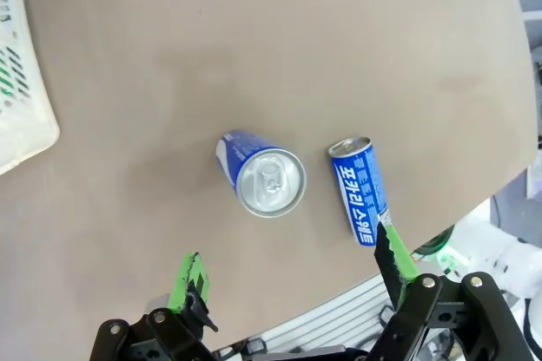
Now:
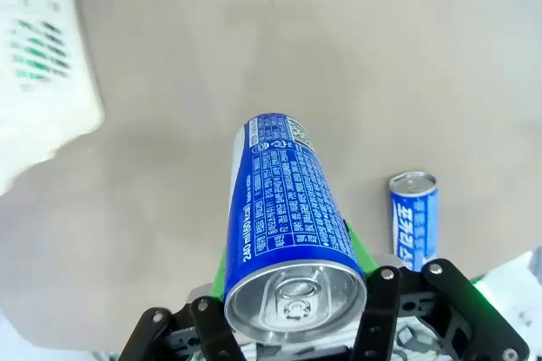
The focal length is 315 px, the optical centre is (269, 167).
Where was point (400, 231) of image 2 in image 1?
[348, 192]
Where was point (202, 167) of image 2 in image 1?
[156, 166]
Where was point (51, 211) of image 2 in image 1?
[21, 238]
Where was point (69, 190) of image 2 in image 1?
[35, 213]
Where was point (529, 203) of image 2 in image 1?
[470, 152]
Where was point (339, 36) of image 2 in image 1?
[257, 30]
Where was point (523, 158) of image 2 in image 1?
[451, 111]
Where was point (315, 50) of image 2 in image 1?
[239, 45]
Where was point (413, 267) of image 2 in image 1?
[370, 225]
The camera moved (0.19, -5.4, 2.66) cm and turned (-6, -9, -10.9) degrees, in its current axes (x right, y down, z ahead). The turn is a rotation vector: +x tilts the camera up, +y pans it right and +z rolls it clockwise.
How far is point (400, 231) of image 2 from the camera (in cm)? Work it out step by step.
In image 1: (348, 192)
Lens distortion: too large to triangulate
Depth by eye ≈ 31.6 cm
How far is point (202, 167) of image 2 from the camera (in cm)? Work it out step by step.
In image 1: (156, 166)
Lens distortion: too large to triangulate
Depth by eye ≈ 31.2 cm
